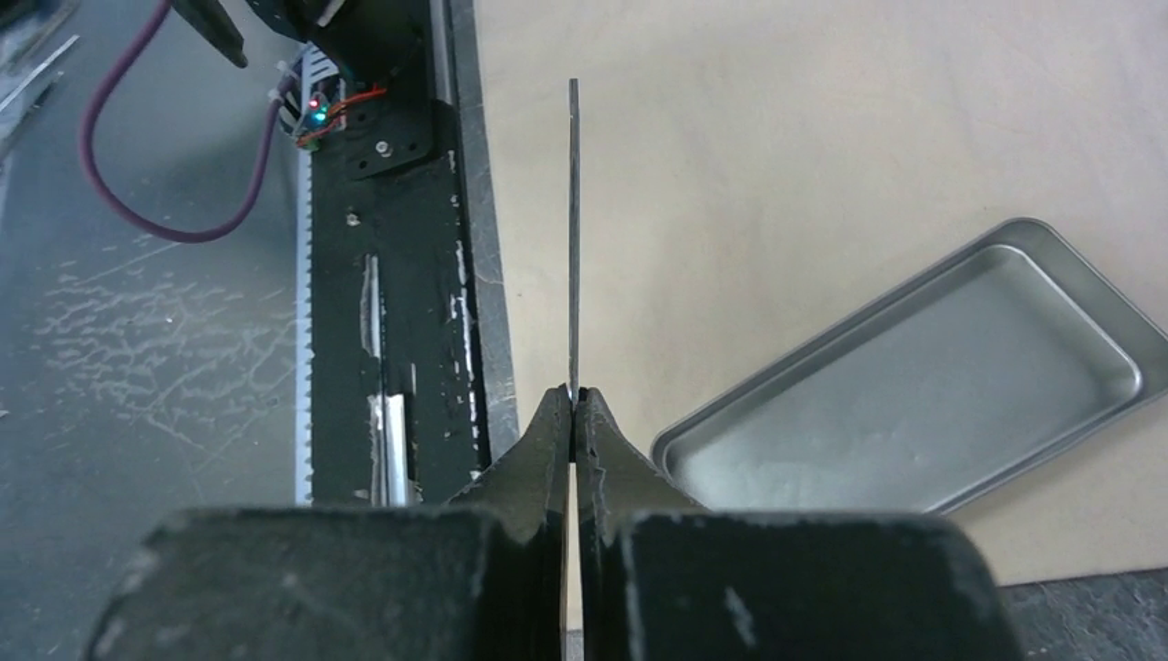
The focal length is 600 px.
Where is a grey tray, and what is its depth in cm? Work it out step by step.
Position in the image: (1003, 354)
Edges: (859, 311), (969, 499)
Span in pixels = sqrt((969 - 859)^2 + (499 - 311)^2) = 218 px
Actual span: about 9.5 cm
Depth = focal length * actual span / span in pixels = 600 * 9.5 / 218 = 26.1 cm
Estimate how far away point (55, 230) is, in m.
0.512
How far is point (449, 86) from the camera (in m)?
0.417
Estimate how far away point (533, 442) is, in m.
0.103
